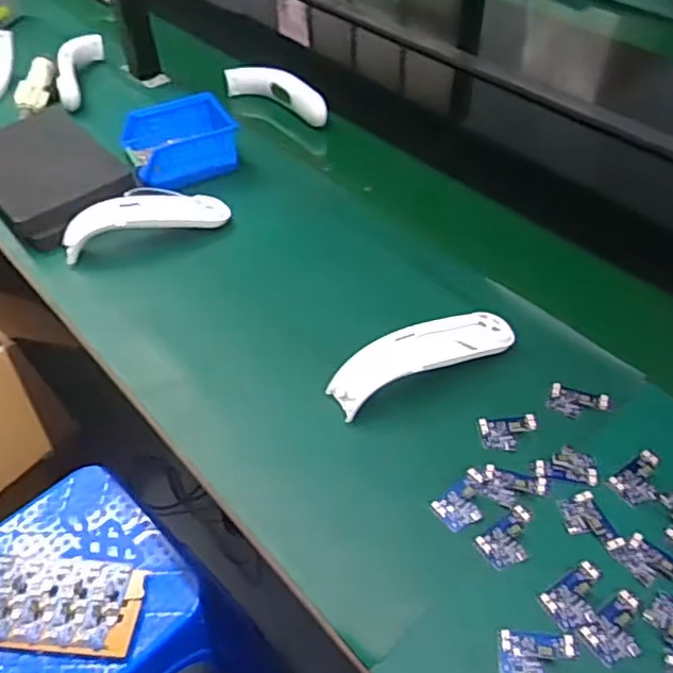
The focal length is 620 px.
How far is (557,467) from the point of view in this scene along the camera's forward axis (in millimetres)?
555

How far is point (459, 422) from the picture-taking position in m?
0.587

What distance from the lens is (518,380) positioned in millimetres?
623

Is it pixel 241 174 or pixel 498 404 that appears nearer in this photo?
pixel 498 404

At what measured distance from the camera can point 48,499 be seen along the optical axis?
2.879 ft

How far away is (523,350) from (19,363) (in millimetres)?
939

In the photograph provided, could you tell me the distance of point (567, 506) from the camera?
1.738 feet

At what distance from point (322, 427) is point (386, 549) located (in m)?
0.133

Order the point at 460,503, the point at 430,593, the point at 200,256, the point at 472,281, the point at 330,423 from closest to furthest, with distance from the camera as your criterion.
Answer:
the point at 430,593 → the point at 460,503 → the point at 330,423 → the point at 472,281 → the point at 200,256

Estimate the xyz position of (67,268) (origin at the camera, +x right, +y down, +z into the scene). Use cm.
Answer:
(-32.3, -8.2, 76.1)

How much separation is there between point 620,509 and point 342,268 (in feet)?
1.330

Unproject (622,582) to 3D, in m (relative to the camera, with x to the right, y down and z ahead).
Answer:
(0.225, 0.193, 0.482)

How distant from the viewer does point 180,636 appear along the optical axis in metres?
0.770

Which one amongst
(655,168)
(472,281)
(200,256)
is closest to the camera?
(472,281)

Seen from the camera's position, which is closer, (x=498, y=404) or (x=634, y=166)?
(x=498, y=404)

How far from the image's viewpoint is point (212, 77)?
3.754ft

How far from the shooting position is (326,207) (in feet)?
2.667

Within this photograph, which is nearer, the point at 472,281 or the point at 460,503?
the point at 460,503

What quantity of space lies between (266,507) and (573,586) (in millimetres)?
256

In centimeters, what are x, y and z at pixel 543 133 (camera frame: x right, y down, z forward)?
(59.4, -58.1, 178.0)

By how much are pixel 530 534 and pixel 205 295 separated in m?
0.462

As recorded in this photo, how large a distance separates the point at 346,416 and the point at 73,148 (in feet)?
1.876

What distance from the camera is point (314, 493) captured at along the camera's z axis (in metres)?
0.538
